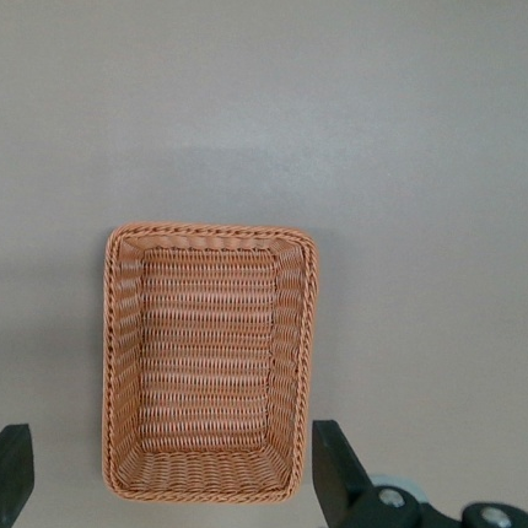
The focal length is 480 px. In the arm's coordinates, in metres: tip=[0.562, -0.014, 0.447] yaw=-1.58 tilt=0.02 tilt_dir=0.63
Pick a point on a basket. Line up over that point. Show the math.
Basket: at (210, 303)
Where the gripper would land: (195, 268)
Gap right in the picture: about 0.017 m
Gap up in the picture: about -0.046 m
Picture right, in the arm's axes = (cos(yaw), sin(yaw)) = (cos(-1.58), sin(-1.58)) = (-0.009, -1.000)
Picture up, in the arm's axes = (-sin(yaw), cos(yaw)) = (1.000, -0.009)
Move = gap right * picture right + gap up * picture up = 0.017 * (-0.009, -1.000) + (-0.046) * (1.000, -0.009) = (-0.046, -0.017) m
Target = tip + move = (0.562, -0.014) + (-0.046, -0.017) = (0.516, -0.031) m
Length of the move = sqrt((-0.046)^2 + (-0.017)^2) = 0.049 m
Already lined up (within 0.02 m)? 0.049 >= 0.02, so no
